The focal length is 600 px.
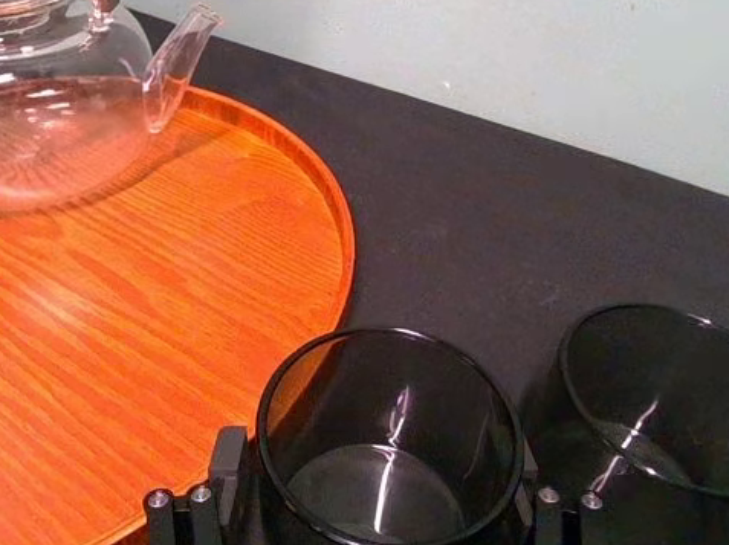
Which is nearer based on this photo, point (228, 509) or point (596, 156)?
point (228, 509)

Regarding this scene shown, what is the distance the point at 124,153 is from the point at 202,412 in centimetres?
15.4

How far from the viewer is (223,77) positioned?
0.440 meters

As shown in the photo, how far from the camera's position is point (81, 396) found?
215 mm

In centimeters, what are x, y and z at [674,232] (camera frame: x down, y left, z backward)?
(-2.1, -16.6, -32.4)

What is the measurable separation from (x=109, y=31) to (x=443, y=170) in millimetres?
193

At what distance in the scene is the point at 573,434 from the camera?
168mm

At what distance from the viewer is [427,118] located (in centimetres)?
41.0

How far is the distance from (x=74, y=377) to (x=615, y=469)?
0.184m

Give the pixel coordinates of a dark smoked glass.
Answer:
(390, 423)

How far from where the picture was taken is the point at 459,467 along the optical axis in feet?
0.595

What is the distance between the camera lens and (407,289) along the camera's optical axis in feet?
0.900

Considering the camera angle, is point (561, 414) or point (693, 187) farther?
point (693, 187)

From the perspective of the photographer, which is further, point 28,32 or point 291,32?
point 291,32

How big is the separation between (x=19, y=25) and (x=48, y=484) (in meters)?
0.198

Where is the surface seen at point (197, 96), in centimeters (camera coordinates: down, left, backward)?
(-11.2, 10.6, -37.7)

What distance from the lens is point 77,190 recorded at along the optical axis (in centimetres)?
28.9

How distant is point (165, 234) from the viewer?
28.7 cm
